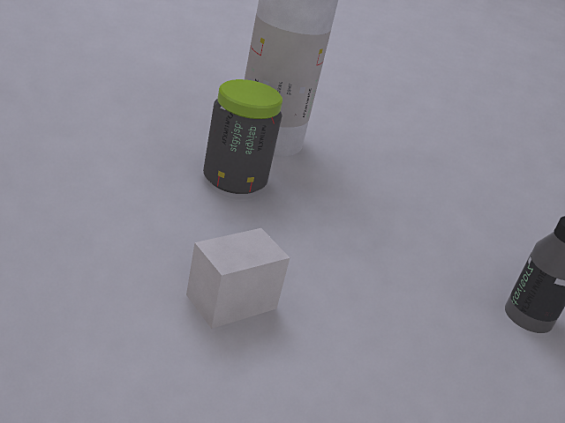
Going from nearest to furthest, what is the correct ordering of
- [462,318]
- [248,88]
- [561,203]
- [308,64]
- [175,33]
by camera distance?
[462,318] → [248,88] → [308,64] → [561,203] → [175,33]

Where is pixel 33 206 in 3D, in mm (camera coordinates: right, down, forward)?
(-236, -5, 636)

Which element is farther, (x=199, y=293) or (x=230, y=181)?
(x=230, y=181)

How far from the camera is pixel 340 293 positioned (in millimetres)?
619

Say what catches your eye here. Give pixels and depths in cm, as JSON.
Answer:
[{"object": "jar", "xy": [243, 136], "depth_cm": 68.4}]

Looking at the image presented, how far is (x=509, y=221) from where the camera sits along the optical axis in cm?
80.0

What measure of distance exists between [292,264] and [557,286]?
0.788ft

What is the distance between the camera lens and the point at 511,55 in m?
1.403

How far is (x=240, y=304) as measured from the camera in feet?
1.810

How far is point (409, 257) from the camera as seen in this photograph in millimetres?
692

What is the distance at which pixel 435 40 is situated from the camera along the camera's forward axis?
4.534 feet

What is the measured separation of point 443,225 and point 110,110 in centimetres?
42.6

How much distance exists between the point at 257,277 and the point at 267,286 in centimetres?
2.0

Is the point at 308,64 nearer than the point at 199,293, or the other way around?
the point at 199,293

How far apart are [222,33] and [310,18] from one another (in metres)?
0.458

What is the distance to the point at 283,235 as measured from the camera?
680 millimetres

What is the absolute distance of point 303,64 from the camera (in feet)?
2.487

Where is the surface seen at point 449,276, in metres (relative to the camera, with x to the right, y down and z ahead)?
(0.169, 0.066, 0.679)
